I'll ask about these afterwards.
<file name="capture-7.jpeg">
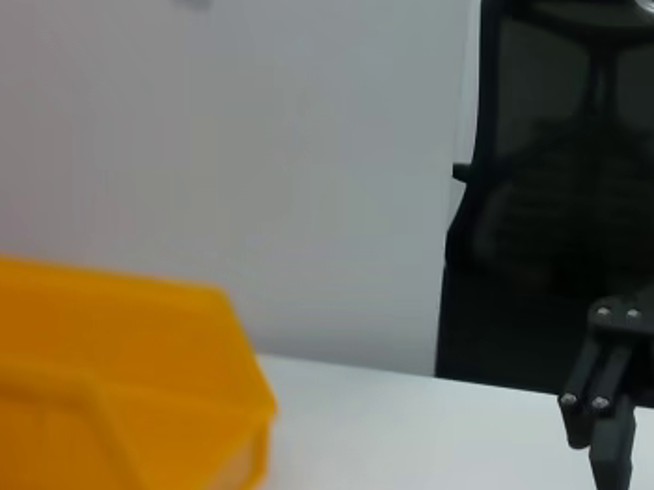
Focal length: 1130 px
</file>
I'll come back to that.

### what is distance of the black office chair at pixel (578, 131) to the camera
213.4 centimeters.

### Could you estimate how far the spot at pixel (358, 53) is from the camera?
81.9 centimeters.

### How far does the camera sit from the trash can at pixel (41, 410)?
47.6 centimeters.

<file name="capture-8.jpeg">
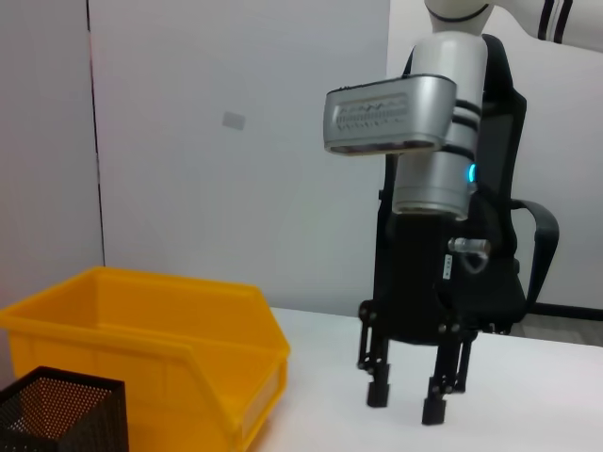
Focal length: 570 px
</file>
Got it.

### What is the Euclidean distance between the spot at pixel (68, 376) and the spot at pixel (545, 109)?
234.8 centimeters.

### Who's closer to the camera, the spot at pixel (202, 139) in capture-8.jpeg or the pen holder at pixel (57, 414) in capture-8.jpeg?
The pen holder at pixel (57, 414) in capture-8.jpeg.

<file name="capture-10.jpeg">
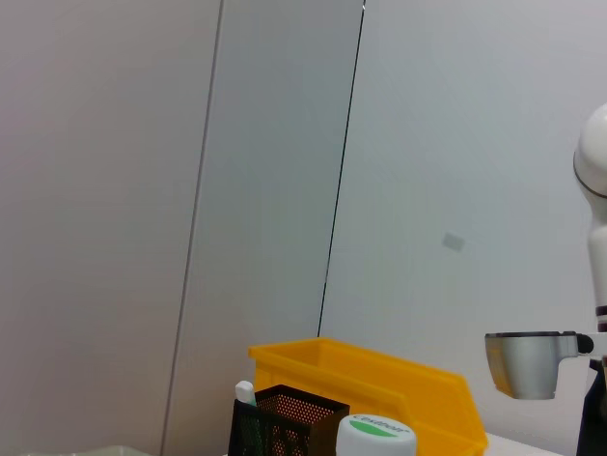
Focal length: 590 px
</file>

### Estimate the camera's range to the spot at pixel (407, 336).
91.7 centimeters.

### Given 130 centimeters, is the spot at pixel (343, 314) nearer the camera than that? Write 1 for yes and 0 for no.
1

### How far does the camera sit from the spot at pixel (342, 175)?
97.0 centimeters.

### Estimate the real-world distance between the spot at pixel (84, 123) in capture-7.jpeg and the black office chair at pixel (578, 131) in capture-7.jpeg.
144.6 centimeters.

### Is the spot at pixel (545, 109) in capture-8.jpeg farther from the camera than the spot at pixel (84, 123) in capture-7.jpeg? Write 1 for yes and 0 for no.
1

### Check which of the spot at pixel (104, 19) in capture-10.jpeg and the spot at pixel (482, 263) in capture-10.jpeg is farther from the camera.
The spot at pixel (482, 263) in capture-10.jpeg.

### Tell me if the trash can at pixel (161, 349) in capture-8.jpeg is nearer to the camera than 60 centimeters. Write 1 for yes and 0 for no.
1

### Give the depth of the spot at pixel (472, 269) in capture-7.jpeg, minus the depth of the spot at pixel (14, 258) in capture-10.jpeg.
177.1 centimeters.

